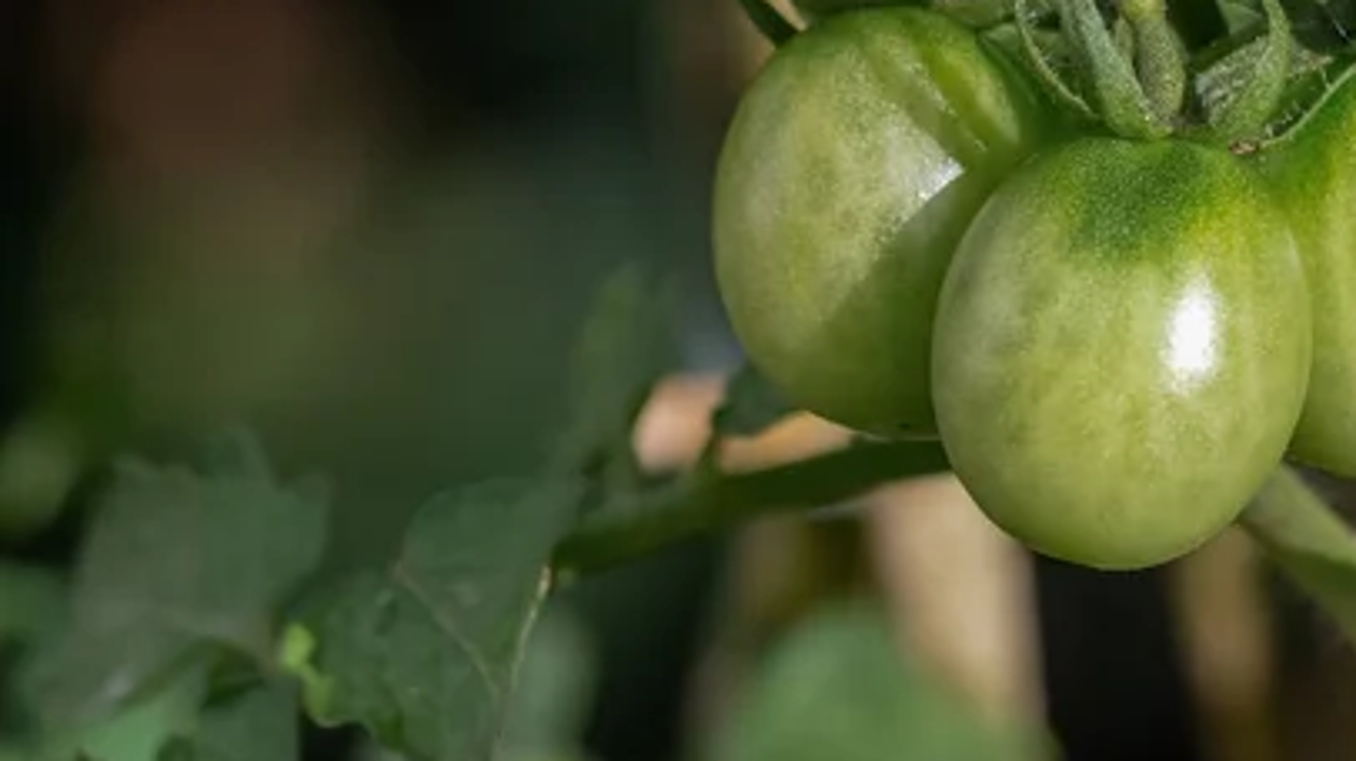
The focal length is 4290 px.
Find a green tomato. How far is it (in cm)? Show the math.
Position in the image: (1120, 348)
Edges: (1073, 562), (1167, 141)
Span in the image = √((1167 - 1073)² + (562 - 141)²) = 431 px
Actual span ≈ 4.2 cm
Depth = focal length × actual span / span in the image = 4290 × 4.2 / 431 = 41.8 cm
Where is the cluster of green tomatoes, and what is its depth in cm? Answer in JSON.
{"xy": [1133, 278], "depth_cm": 41.0}
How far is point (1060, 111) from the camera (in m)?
0.440
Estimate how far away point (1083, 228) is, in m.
0.411
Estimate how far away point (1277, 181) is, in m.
0.428
